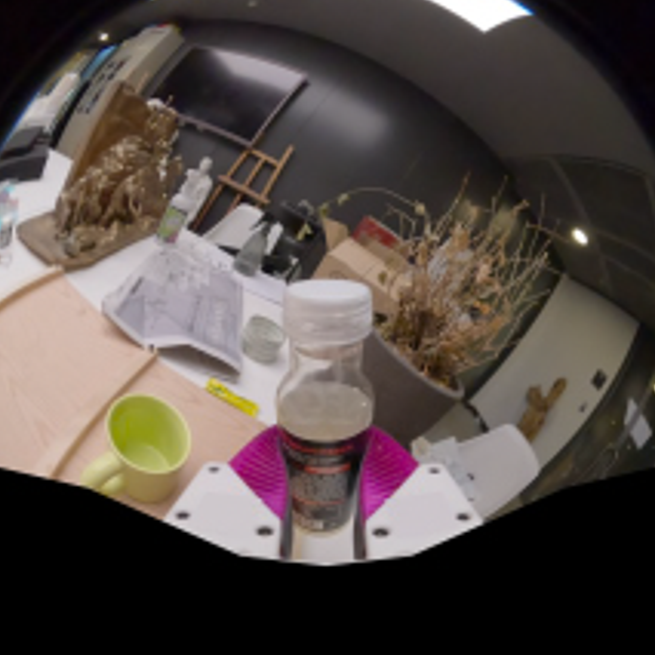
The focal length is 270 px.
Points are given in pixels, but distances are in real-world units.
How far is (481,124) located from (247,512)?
2918 millimetres

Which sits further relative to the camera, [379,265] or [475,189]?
[475,189]

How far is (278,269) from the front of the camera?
1.613 metres

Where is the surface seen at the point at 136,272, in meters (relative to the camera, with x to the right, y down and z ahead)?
(-0.402, -0.114, 0.451)

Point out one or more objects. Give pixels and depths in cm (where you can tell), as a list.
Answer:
- yellow-green cup (146,441): 21.8 cm
- light wooden table (59,364)
- clear plastic bottle (327,395)

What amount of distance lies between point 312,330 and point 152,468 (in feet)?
0.846

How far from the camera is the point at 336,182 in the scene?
6.895 feet

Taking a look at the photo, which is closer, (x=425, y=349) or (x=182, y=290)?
(x=425, y=349)

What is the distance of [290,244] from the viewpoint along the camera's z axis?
177.8 cm

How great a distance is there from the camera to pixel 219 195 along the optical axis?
6.814ft

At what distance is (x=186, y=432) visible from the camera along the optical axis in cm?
19.5

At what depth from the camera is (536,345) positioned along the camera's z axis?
9.735ft

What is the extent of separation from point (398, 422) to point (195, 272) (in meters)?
0.563

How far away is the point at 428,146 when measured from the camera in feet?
6.409

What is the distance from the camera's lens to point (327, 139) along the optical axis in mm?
1919

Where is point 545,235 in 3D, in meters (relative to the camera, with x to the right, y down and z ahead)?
(2.914, -1.207, 2.487)

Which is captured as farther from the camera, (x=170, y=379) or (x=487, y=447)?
(x=487, y=447)

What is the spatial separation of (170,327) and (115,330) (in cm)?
10.2
